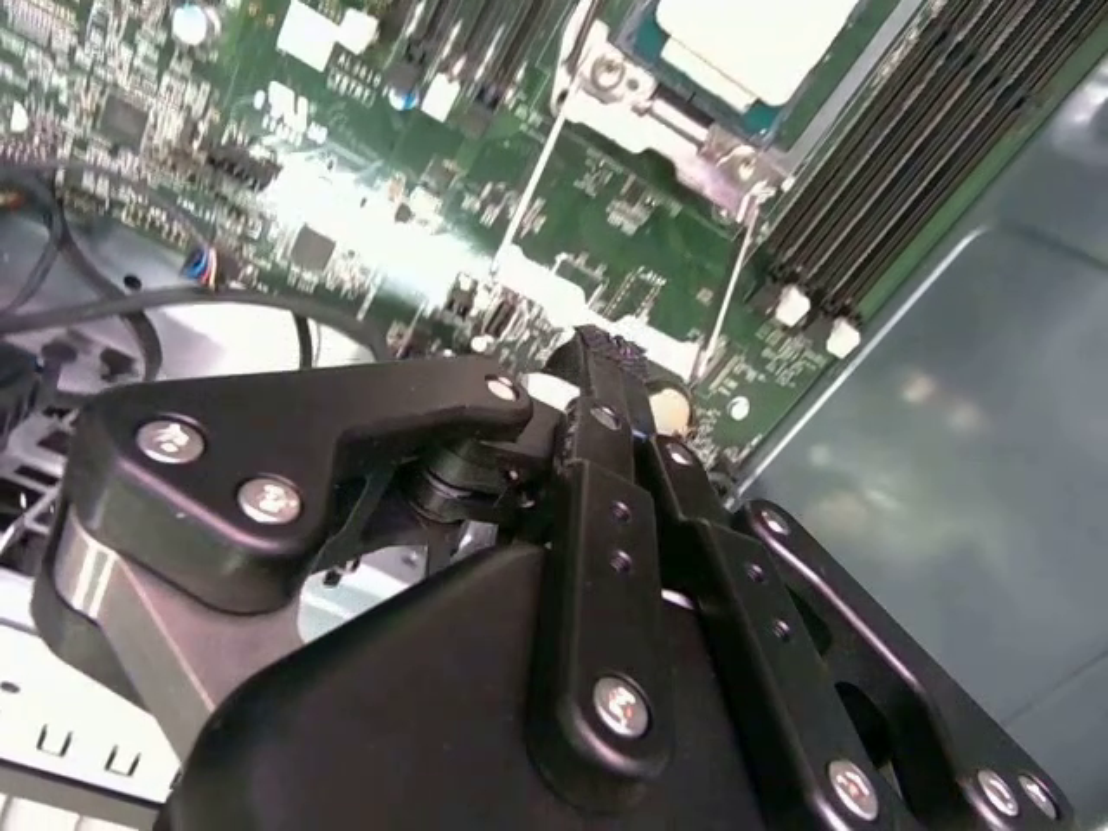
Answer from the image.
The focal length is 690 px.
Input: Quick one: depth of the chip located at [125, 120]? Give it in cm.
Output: Maybe 18.7 centimetres.
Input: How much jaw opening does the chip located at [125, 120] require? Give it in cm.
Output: Probably around 1.2 centimetres.
